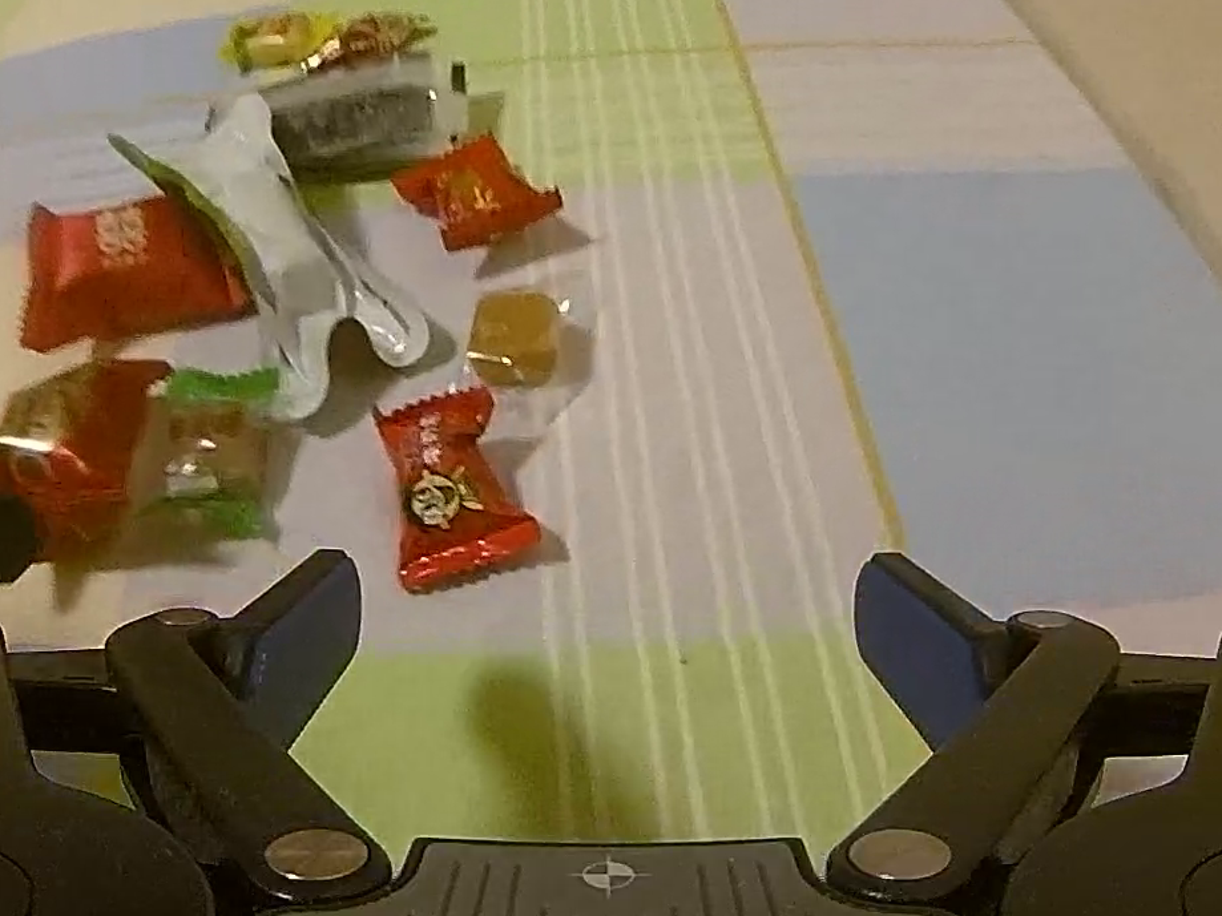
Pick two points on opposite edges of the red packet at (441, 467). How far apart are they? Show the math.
Physical span ≈ 4.0 cm
Edges: (420, 400), (476, 573)
Span in pixels = √((476 − 420)² + (573 − 400)²) = 182 px
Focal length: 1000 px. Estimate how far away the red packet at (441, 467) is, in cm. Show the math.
Depth = focal length × physical span ÷ span in pixels = 1000 × 4.0 ÷ 182 = 22.0 cm
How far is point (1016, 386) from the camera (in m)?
0.232
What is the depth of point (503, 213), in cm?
26.4
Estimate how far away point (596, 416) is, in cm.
23.4
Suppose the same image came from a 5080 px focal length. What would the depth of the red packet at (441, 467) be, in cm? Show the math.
Depth = focal length × physical span ÷ span in pixels = 5080 × 4.0 ÷ 182 = 111.6 cm
